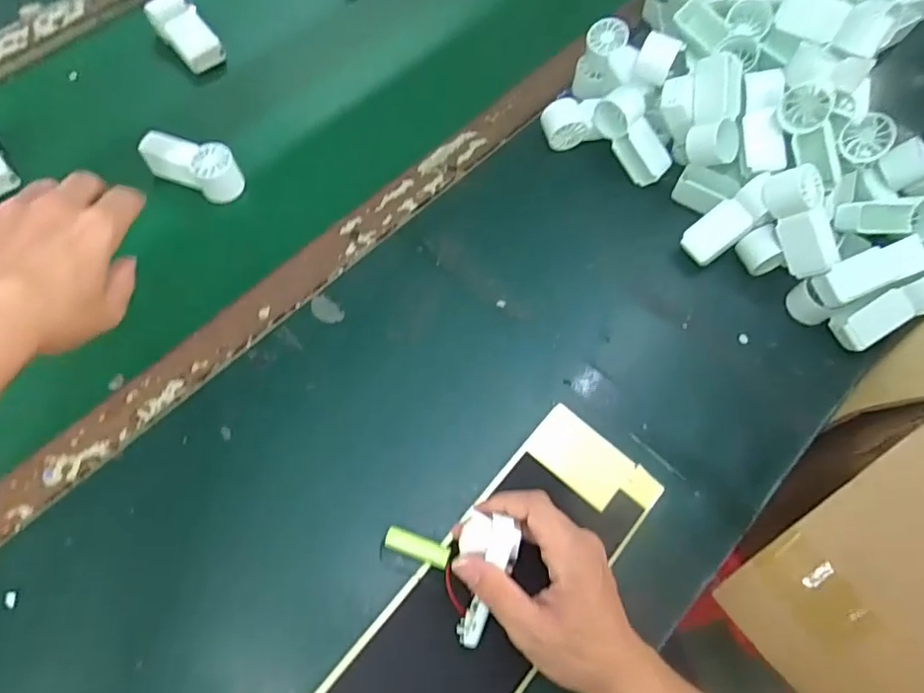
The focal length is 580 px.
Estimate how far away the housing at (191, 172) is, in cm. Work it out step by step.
Edge pixels: (141, 138), (244, 188)
True span: about 11.0 cm
Span in pixels = sqrt((244 - 141)^2 + (188 - 138)^2) = 114 px
Distance = focal length * true span / span in pixels = 580 * 11.0 / 114 = 56.0 cm
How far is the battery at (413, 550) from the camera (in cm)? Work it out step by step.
Edge pixels: (385, 534), (450, 560)
True span: about 5.2 cm
Span in pixels = sqrt((450 - 385)^2 + (560 - 534)^2) = 70 px
Distance = focal length * true span / span in pixels = 580 * 5.2 / 70 = 43.1 cm
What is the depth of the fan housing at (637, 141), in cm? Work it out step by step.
Edge pixels: (613, 90), (650, 184)
True span: about 10.1 cm
Span in pixels = sqrt((650 - 613)^2 + (184 - 90)^2) = 101 px
Distance = focal length * true span / span in pixels = 580 * 10.1 / 101 = 58.0 cm
